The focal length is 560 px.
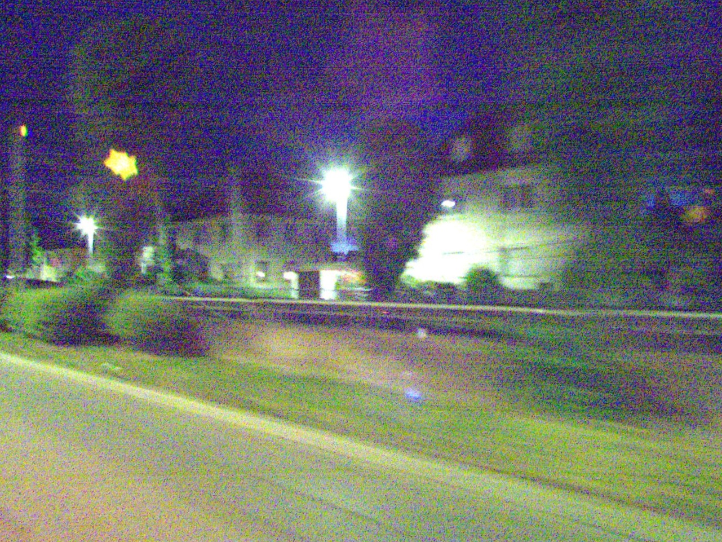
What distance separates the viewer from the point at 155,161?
12.1 metres

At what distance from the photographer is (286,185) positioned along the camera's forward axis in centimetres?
4433

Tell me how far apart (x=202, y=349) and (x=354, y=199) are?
934 centimetres

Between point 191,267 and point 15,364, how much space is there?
34.6m

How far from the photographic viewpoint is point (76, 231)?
69.5 meters

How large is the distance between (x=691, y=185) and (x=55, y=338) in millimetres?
11165

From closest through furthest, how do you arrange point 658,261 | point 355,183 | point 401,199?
point 658,261
point 401,199
point 355,183

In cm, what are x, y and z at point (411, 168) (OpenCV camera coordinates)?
(154, -299, 1695)

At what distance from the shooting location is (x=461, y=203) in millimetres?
27875

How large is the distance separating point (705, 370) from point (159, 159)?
1093 cm

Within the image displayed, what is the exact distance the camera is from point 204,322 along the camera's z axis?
31.5 ft

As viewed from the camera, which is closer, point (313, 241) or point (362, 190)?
point (362, 190)

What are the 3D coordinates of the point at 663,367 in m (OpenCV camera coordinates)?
(2.60, 0.81, 4.80)

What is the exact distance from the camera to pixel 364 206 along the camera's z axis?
59.3 feet

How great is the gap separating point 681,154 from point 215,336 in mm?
7119

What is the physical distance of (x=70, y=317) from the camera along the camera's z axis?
11.2 metres

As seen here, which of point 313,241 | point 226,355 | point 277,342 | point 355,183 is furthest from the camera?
point 313,241

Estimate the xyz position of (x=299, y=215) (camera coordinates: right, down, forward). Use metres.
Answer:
(-4.68, -4.14, 42.86)

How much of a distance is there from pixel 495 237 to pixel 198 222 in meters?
25.1

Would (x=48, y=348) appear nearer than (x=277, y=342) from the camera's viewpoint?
No

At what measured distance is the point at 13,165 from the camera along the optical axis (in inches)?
687

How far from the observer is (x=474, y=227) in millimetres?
27237

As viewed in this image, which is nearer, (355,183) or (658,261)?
(658,261)
